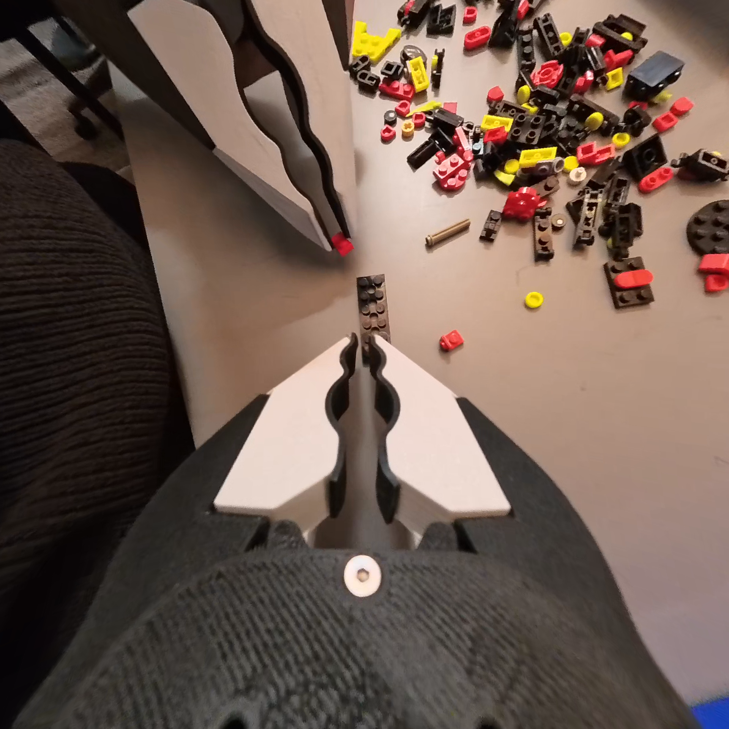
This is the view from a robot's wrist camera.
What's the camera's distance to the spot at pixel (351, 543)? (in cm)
15.2 cm
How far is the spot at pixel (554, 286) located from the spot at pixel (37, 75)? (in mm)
2073 mm
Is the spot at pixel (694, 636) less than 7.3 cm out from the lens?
no
